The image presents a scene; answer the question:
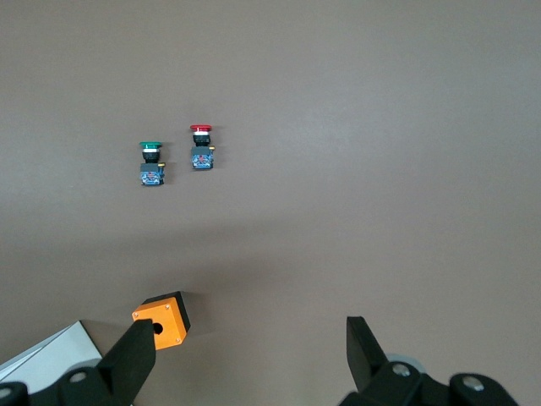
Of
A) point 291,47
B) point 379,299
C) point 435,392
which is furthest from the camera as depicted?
point 379,299

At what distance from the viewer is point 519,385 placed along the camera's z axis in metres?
0.657

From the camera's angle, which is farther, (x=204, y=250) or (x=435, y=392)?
(x=204, y=250)

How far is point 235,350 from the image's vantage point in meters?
0.656

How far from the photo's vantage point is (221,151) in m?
0.612

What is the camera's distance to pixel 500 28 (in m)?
0.581

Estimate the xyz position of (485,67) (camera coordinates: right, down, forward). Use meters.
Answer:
(0.388, -0.249, 0.589)

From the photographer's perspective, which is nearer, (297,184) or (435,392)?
(435,392)

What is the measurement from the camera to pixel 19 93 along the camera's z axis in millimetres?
601

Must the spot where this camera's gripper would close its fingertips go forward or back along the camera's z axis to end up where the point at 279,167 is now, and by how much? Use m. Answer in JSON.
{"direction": "forward", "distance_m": 0.451}

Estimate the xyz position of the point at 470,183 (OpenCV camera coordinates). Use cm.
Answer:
(37.4, -4.0, 61.4)

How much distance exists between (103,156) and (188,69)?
228 millimetres

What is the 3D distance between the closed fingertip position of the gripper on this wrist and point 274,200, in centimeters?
46.3

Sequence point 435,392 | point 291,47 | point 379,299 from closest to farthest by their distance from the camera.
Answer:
point 435,392 → point 291,47 → point 379,299

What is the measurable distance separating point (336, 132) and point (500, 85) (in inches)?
12.16

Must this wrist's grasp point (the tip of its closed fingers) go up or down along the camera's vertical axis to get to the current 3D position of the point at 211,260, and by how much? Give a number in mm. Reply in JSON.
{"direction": "down", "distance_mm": 48}

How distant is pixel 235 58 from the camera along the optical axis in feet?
1.943

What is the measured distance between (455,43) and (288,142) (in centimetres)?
34.8

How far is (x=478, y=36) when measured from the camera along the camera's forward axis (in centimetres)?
58.3

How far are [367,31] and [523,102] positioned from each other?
1.038 ft

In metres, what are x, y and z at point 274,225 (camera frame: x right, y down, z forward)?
(0.003, 0.040, 0.626)

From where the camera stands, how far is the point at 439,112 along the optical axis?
1.968ft

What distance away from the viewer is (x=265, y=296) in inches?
25.29

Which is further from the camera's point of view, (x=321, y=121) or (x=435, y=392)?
(x=321, y=121)

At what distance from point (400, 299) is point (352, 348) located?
559 mm

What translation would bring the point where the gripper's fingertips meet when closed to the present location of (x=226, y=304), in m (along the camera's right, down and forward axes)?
(-0.079, 0.139, 0.481)

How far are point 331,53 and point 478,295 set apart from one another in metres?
0.544
